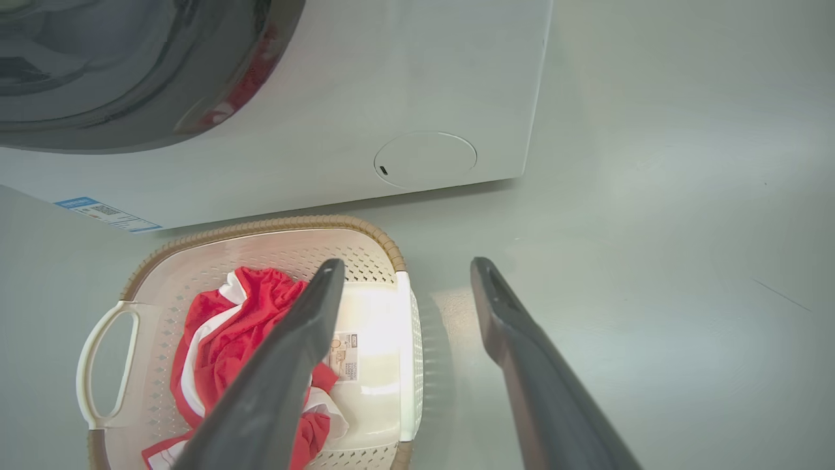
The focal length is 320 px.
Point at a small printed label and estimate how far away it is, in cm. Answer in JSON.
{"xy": [343, 358], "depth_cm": 37.7}
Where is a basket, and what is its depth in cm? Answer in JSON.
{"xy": [288, 245], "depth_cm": 32.0}
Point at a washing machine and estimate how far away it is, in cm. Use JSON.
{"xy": [198, 111], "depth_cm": 22.3}
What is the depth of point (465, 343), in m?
0.360
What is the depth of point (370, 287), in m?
0.388
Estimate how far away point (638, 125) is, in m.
0.390
